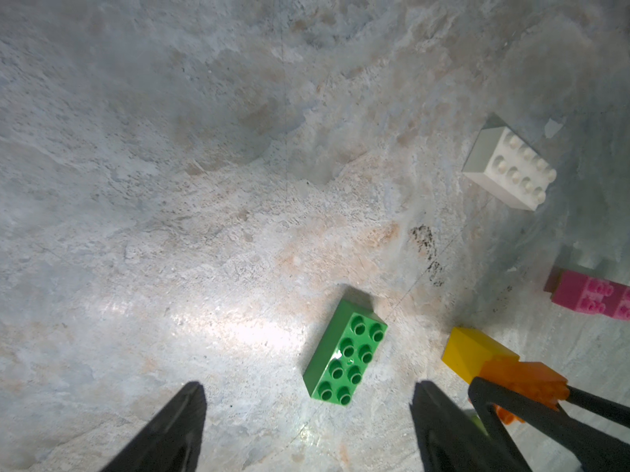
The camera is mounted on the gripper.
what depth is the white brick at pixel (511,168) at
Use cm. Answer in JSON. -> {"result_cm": 19.0}
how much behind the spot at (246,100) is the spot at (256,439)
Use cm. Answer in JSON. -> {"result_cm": 5.1}
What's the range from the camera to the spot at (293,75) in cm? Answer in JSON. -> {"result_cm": 15.0}
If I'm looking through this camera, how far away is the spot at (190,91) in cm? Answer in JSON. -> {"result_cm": 13.6}
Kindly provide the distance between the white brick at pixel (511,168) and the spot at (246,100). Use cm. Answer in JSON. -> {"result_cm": 18.2}
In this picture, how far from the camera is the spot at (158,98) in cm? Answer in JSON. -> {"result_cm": 13.2}
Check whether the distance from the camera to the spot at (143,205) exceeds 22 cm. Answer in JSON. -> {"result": false}
